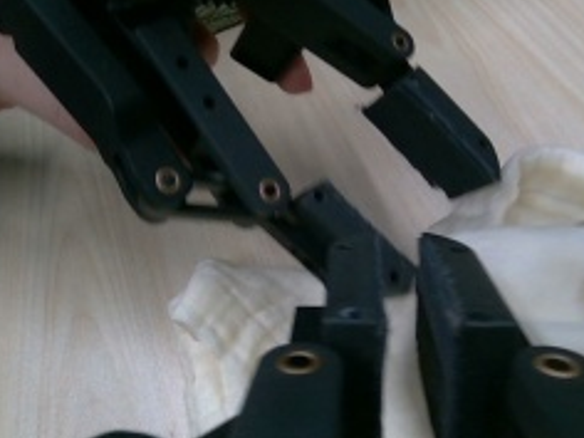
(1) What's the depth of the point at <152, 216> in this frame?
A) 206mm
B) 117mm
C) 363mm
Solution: B
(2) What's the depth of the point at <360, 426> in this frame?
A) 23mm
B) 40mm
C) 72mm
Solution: C
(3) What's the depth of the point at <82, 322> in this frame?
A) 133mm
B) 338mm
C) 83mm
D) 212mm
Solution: D
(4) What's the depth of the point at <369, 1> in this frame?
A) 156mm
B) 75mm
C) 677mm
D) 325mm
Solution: A
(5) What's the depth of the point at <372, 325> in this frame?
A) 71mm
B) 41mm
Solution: A
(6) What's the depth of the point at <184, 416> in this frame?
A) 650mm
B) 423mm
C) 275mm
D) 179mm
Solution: D
